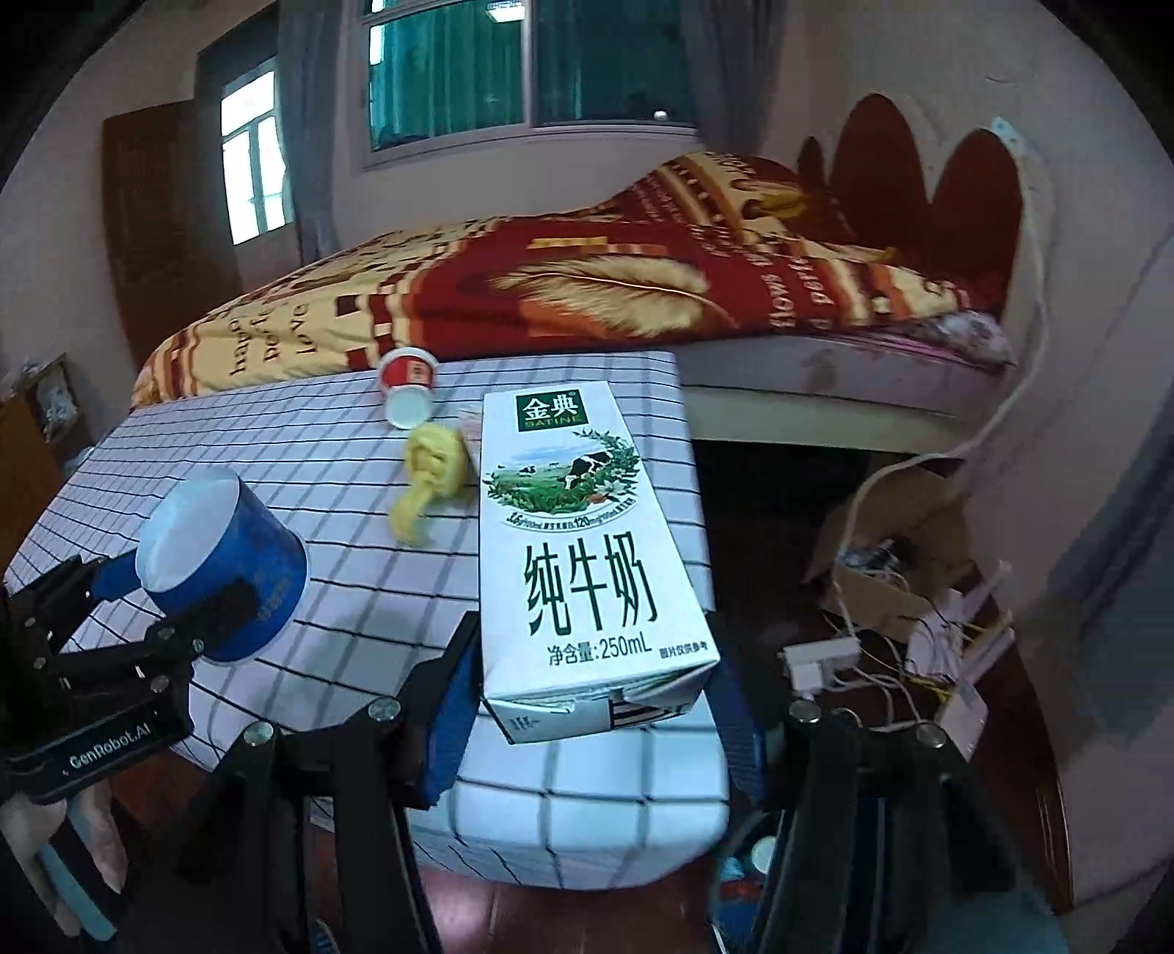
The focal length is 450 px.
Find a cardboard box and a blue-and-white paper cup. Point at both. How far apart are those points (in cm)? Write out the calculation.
Cardboard box: pixel (596, 637), depth ≈ 9.8 cm
Blue-and-white paper cup: pixel (210, 534), depth ≈ 12.8 cm
Offset across the image ≈ 15.1 cm
Depth offset = 12.8 - 9.8 = 3.0 cm
Total distance = √(offset across the image² + depth offset²) = √(15.1² + 3.0²) = 15.4 cm
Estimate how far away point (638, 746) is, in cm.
19.8
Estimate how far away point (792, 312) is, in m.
0.554
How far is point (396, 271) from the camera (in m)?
0.709
